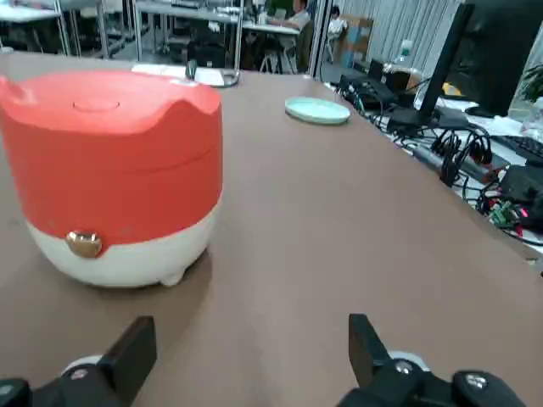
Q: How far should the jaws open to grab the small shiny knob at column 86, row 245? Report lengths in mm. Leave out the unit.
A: 25
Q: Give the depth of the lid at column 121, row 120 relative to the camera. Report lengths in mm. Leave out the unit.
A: 221
